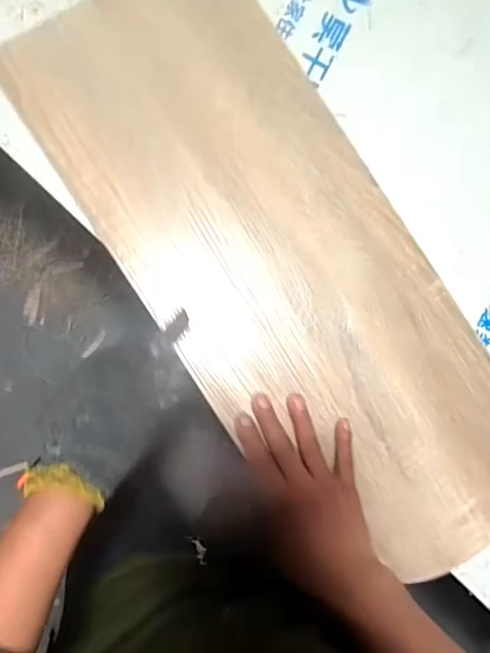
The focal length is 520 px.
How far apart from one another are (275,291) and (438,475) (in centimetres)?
21.8

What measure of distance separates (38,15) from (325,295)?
0.361 metres

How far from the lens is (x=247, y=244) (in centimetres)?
46.0

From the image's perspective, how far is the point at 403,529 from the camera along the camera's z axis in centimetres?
44.7

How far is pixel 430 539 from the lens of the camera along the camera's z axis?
1.479ft

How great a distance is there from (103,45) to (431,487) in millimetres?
483

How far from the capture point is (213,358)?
1.480ft

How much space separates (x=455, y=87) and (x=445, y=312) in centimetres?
21.9

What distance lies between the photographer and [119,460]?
0.385m

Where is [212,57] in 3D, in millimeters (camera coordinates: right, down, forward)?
(-28, -235, 462)

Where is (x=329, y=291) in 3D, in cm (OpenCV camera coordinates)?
(7.6, -3.1, 46.1)

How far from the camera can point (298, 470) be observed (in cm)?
43.2

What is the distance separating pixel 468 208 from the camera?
1.634 ft

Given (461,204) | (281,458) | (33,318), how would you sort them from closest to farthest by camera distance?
(281,458)
(461,204)
(33,318)

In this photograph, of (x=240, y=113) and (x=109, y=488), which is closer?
(x=109, y=488)

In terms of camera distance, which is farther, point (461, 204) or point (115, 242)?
point (461, 204)

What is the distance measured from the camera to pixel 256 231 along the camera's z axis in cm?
46.1

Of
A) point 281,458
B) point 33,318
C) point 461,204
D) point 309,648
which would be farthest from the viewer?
point 33,318

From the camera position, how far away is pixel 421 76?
497 mm

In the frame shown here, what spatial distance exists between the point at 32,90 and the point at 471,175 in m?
0.406

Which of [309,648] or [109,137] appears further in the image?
[109,137]

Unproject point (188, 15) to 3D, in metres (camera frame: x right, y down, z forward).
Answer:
(-0.049, -0.273, 0.465)

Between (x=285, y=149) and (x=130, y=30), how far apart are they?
17.0 centimetres
